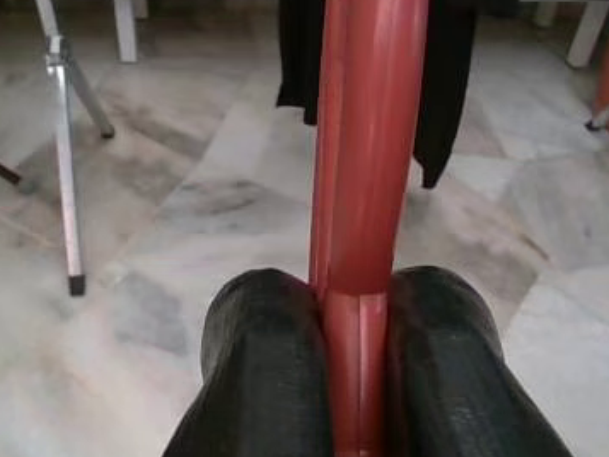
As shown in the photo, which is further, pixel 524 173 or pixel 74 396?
pixel 524 173

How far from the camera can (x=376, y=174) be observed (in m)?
0.079

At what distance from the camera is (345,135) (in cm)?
8.0

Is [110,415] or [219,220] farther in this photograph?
[219,220]

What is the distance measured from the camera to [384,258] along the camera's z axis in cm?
8.2

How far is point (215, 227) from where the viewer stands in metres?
1.217

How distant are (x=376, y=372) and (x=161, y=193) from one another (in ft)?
4.068

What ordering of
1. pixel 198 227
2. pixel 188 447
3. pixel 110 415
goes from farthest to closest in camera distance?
pixel 198 227 → pixel 110 415 → pixel 188 447

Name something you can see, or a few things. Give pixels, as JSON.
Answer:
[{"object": "red hanger", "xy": [372, 74]}]

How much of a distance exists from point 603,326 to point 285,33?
0.710 metres

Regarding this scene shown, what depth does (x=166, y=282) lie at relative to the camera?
1.110m

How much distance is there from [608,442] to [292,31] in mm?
803

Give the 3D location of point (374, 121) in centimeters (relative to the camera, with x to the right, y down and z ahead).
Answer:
(0.8, -1.2, 7.8)

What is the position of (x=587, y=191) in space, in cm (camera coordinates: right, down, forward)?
(55.2, -7.1, 136.7)

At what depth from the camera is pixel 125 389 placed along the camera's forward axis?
95.0 cm

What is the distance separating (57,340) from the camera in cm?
100.8

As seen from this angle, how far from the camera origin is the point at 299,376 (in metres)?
0.067
